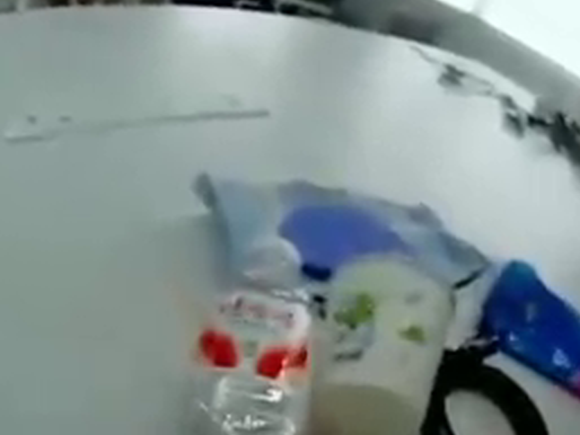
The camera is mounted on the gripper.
1. Which has the larger depth value, pixel (375, 361) or pixel (443, 46)?
Pixel (443, 46).
2. Which one's nearer, pixel (515, 291) or pixel (434, 10)?
Pixel (515, 291).
3. So how far away from us is pixel (73, 276) in this picture?
0.261 meters.
4. Find the distance between pixel (387, 91) and the camera.
0.816 meters.
5. Tell me the distance between the camera and pixel (86, 199).
0.326 meters.
